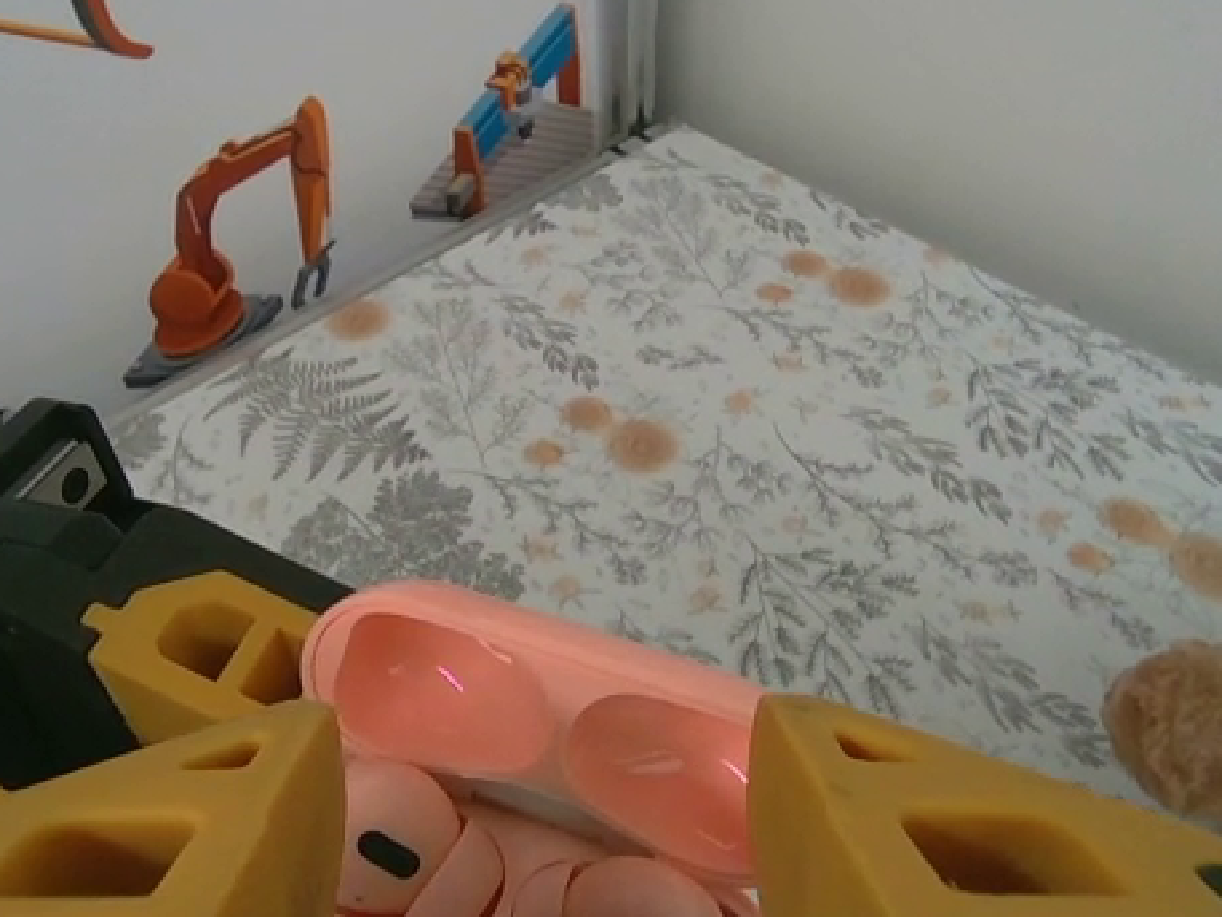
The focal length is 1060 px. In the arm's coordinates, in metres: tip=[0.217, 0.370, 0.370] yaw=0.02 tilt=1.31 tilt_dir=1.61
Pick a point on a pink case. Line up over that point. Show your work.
Pink case: at (619, 739)
Where the gripper would land: (562, 885)
Offset right in the picture ≈ 0.006 m
Offset up in the picture ≈ 0.012 m
Picture right, in the arm's axes = (cos(yaw), sin(yaw)) = (cos(0.02), sin(0.02)) = (1.000, 0.020)
Picture up, in the arm's axes = (-sin(yaw), cos(yaw)) = (-0.020, 1.000)
Move = offset right * picture right + offset up * picture up = 0.006 * (1.000, 0.020) + 0.012 * (-0.020, 1.000) = (0.006, 0.012) m
New position = tip + move = (0.217, 0.370) + (0.006, 0.012) = (0.223, 0.382) m
Length of the move = sqrt(0.006^2 + 0.012^2) = 0.013 m
Lined up before moving (within 0.02 m)? 0.013 < 0.02, so yes
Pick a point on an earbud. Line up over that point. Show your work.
Earbud: at (421, 867)
Where the gripper would land: (562, 885)
Offset right in the picture ≈ -0.016 m
Offset up in the picture ≈ 0.002 m
Picture right, in the arm's axes = (cos(yaw), sin(yaw)) = (cos(0.02), sin(0.02)) = (1.000, 0.020)
Picture up, in the arm's axes = (-sin(yaw), cos(yaw)) = (-0.020, 1.000)
Move = offset right * picture right + offset up * picture up = -0.016 * (1.000, 0.020) + 0.002 * (-0.020, 1.000) = (-0.016, 0.002) m
New position = tip + move = (0.217, 0.370) + (-0.016, 0.002) = (0.201, 0.372) m
Length of the move = sqrt((-0.016)^2 + 0.002^2) = 0.016 m
Lined up before moving (within 0.02 m)? 0.016 < 0.02, so yes
